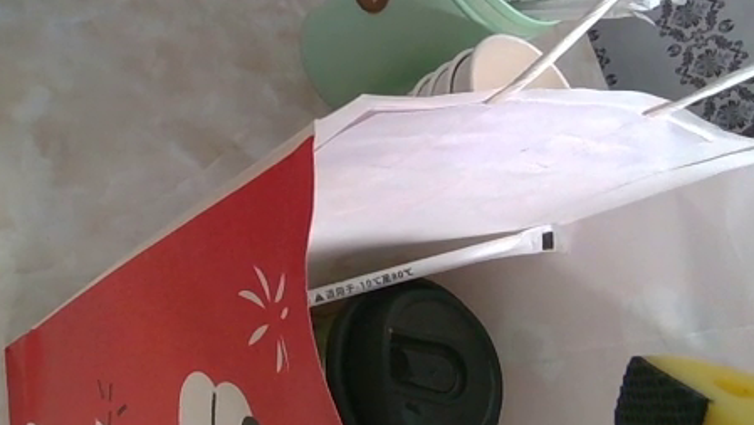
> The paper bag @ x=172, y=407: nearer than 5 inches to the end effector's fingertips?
yes
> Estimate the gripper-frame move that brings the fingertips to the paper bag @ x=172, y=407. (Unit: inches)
1.2 inches to the left, 2.4 inches down and 2.0 inches forward
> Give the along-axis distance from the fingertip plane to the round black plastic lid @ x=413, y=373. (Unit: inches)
5.4 inches
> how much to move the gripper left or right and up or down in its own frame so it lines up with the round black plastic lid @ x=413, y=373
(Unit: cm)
5.0 centimetres to the right and 13.6 centimetres down
